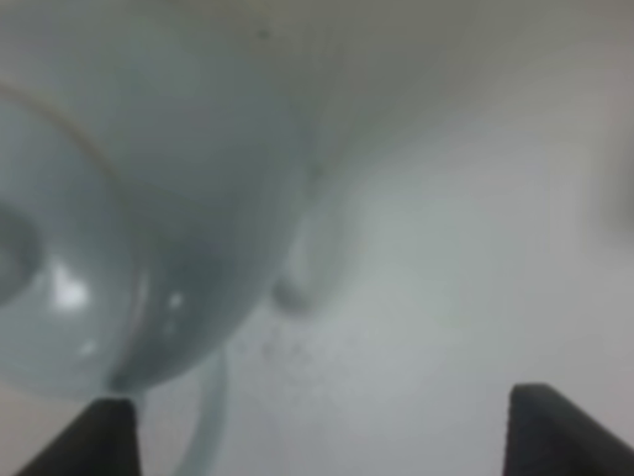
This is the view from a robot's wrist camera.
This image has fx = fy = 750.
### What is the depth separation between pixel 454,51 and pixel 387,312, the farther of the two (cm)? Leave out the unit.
2.4

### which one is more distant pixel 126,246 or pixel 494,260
pixel 494,260

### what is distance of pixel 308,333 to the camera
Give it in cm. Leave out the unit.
18.5

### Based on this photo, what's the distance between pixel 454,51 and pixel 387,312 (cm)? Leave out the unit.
6.1

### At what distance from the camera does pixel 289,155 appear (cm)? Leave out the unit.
16.8

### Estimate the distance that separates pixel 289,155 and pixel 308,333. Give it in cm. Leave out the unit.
4.5

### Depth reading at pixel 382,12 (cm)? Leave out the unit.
15.4

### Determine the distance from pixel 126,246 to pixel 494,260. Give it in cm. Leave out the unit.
8.7

